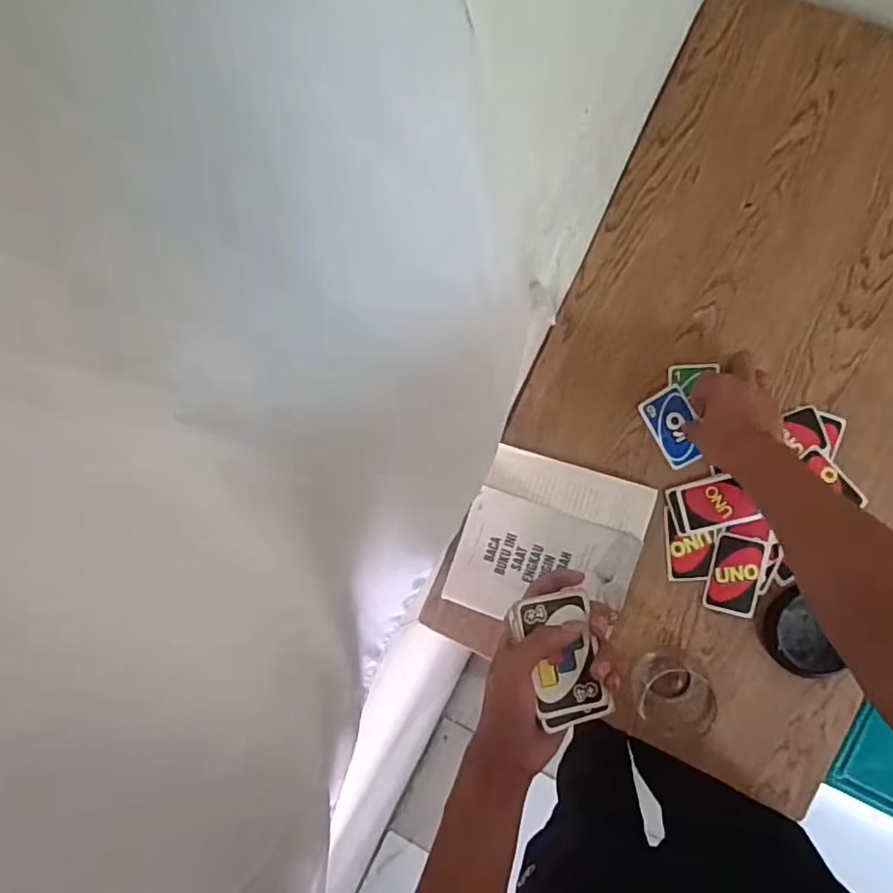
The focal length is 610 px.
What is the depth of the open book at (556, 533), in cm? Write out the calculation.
Endpoints: (466, 518), (633, 573)
Physical size: about 19.8 cm
Apparent size = sqrt((633 - 466)^2 + (573 - 518)^2) = 176 px
Distance from the camera = focal length * physical size / apparent size = 610 * 19.8 / 176 = 68.6 cm
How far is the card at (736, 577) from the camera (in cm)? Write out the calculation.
Endpoints: (753, 523), (726, 616)
Physical size: about 10.5 cm
Apparent size = sqrt((753 - 726)^2 + (616 - 523)^2) = 97 px
Distance from the camera = focal length * physical size / apparent size = 610 * 10.5 / 97 = 66.0 cm
